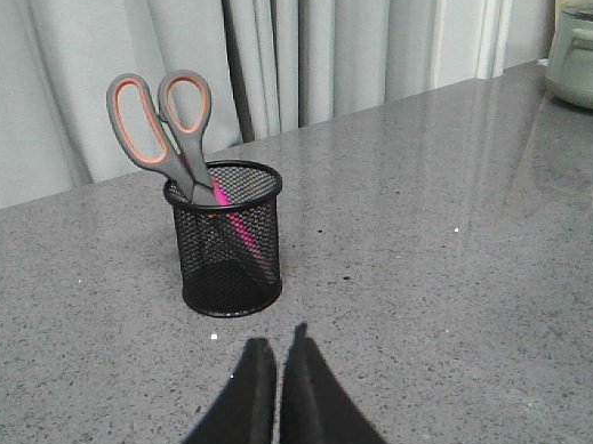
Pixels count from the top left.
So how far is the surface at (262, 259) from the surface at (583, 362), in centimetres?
It comes to 22.6 centimetres.
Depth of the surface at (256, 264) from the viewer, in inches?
About 16.4 inches.
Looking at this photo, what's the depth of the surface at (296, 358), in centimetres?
Roughly 10.2 centimetres.
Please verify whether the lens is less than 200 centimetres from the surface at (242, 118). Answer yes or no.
Yes.
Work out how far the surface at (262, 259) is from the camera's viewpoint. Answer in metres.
Around 0.419 metres.
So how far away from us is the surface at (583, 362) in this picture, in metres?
Roughly 0.378 metres.
